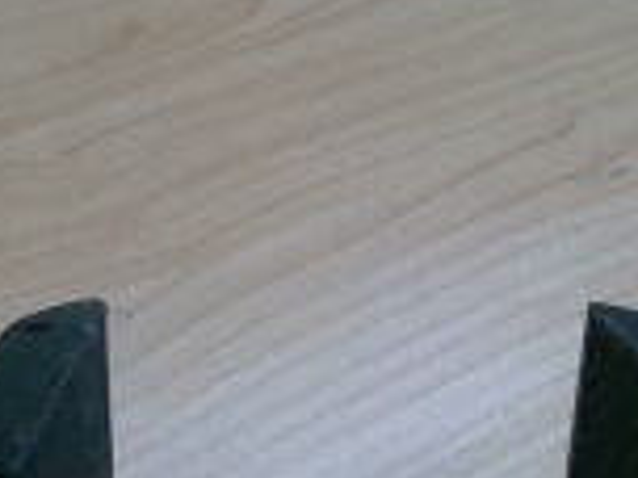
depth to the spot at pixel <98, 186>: 0.23 m.
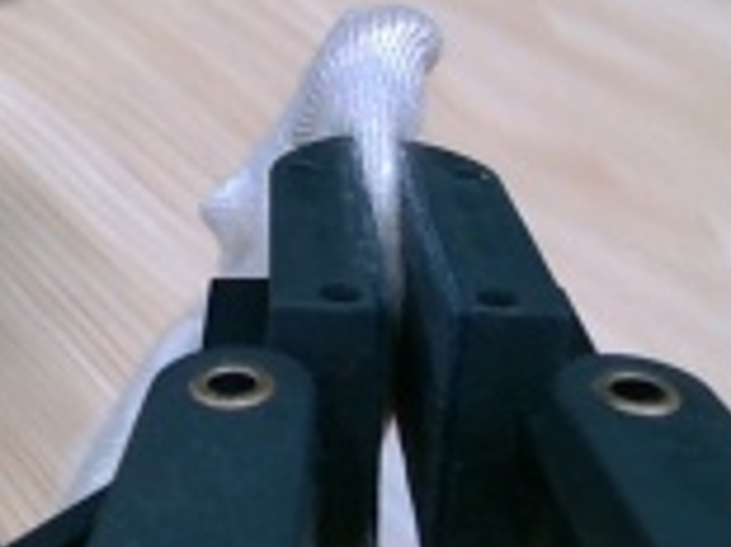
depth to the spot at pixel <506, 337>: 0.07 m.
